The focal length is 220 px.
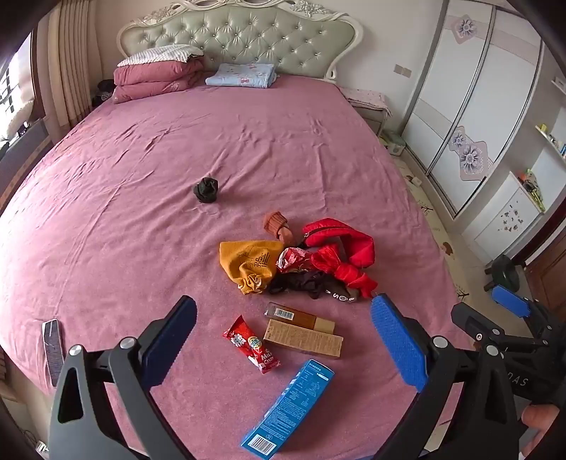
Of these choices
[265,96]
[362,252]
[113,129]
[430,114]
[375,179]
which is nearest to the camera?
[362,252]

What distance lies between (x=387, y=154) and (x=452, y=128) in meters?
1.143

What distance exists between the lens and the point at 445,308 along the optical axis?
0.409 metres

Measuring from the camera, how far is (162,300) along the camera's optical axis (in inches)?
13.79

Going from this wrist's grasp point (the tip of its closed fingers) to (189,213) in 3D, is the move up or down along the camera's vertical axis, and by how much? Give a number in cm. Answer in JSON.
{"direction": "up", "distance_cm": 8.9}

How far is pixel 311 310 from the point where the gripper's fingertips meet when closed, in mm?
274

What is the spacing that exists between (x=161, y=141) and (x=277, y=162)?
472 mm

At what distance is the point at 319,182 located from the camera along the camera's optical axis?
0.611 metres

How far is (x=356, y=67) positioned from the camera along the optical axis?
1.465m

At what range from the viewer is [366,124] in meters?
1.009

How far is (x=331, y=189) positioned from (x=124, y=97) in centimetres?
161.5

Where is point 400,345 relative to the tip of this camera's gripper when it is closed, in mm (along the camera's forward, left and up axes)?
(-52, -53, -14)

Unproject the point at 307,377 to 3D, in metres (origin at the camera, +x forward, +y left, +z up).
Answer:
(0.268, -0.035, -0.206)

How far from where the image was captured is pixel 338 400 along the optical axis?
0.277 m

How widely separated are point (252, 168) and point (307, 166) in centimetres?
17.4

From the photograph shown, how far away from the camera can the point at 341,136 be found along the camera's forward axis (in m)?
0.838

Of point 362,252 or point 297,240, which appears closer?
point 362,252

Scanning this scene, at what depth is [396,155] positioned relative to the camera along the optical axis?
6.455 feet

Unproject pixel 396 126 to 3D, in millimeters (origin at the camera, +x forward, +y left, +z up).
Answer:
(1944, -1245, 1208)

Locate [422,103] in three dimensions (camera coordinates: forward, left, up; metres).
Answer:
(1.507, -1.361, 1.297)

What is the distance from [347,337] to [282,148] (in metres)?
0.609

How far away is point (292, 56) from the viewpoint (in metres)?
1.330

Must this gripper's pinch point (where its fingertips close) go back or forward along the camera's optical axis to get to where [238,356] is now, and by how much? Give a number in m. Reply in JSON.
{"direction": "forward", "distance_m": 0.186}

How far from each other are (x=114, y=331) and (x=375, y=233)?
2.082 feet

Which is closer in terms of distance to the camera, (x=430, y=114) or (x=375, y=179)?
(x=375, y=179)

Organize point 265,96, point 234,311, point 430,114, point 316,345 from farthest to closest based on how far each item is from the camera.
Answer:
point 430,114, point 265,96, point 234,311, point 316,345
